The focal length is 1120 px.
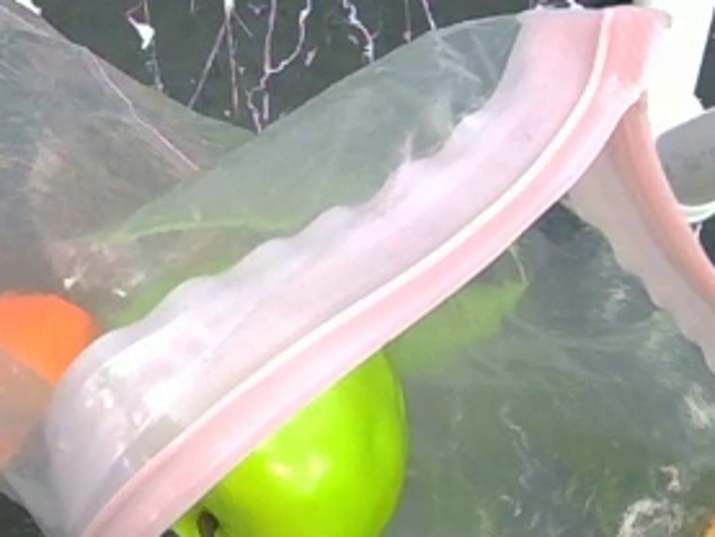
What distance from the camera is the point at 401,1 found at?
15.84 inches

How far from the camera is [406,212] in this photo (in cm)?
11.8

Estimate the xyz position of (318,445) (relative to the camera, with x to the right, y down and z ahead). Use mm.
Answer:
(-9, 38, 244)

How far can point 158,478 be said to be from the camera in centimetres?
10.2

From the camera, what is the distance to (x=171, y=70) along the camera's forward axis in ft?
1.222

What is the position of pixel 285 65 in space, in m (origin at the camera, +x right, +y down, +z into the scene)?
(-0.026, -0.068, 0.385)

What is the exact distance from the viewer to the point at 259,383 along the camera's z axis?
0.353 feet

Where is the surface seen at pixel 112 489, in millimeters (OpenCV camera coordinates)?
(-23, 21, 102)

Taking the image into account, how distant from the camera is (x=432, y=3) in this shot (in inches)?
15.99

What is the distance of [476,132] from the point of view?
12.4 cm

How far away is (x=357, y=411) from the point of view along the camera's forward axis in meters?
0.248

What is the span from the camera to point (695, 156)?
344 millimetres
